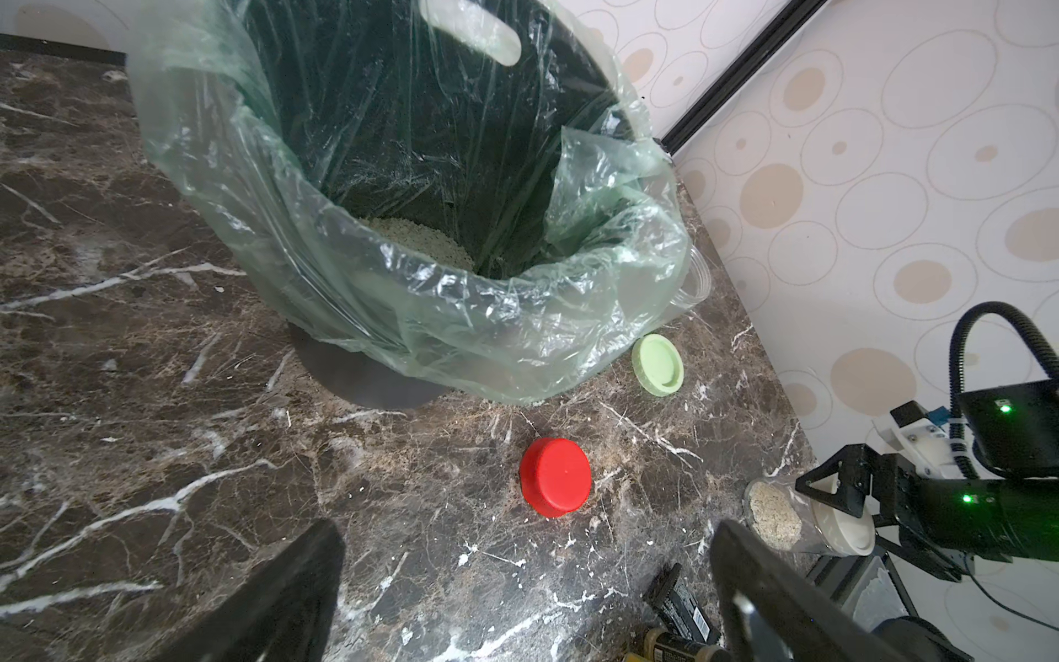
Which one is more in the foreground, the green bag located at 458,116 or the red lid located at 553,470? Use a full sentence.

Comparing the green bag located at 458,116 and the red lid located at 553,470, the smaller distance from the camera belongs to the green bag.

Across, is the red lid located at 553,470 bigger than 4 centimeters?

yes

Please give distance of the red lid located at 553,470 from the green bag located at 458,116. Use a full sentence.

The distance from the red lid located at 553,470 to the green bag located at 458,116 is 0.300 meters.

